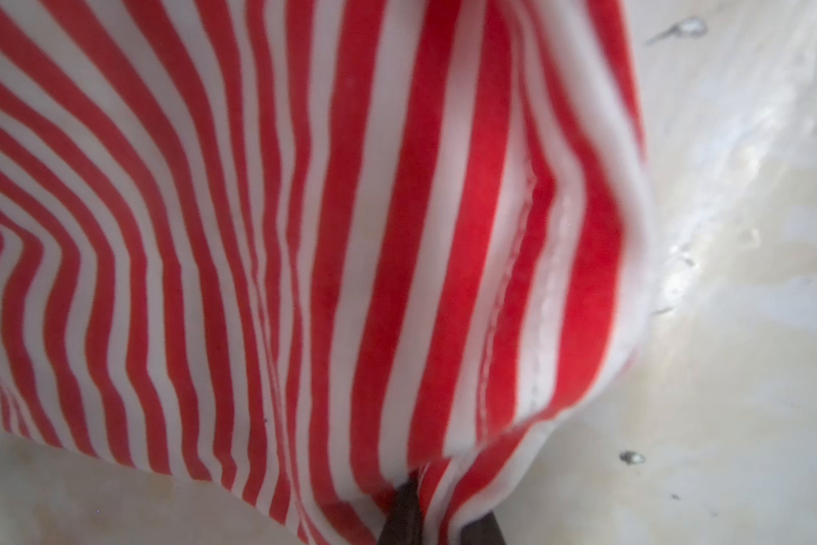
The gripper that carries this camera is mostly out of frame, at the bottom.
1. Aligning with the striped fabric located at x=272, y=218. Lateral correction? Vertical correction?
1.3 inches left, 2.6 inches up
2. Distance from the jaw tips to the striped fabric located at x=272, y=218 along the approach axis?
0.6 inches
